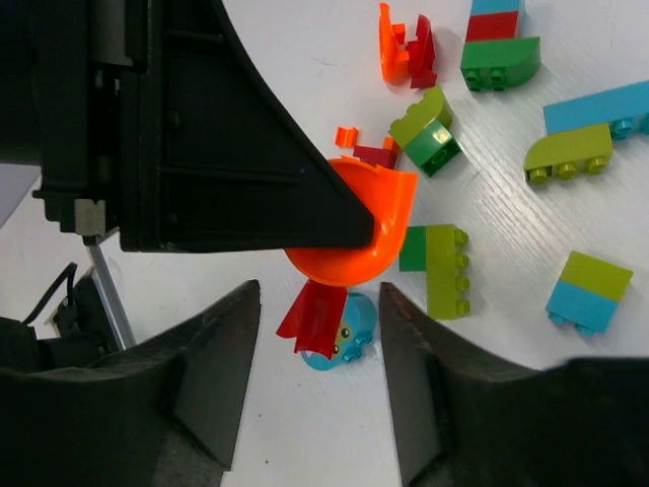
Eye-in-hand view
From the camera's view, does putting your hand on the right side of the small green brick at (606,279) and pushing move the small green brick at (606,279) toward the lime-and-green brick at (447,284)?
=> Yes
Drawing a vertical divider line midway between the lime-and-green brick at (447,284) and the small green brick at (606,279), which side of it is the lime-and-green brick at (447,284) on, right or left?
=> Left
